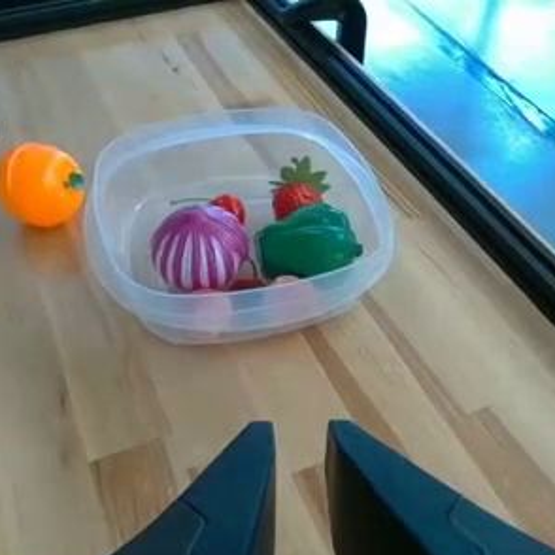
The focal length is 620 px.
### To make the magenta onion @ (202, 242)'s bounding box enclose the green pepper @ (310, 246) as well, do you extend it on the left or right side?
Right.

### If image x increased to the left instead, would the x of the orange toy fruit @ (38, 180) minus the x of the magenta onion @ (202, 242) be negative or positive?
Positive.

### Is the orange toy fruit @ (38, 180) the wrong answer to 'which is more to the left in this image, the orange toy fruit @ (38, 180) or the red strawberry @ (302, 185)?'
No.

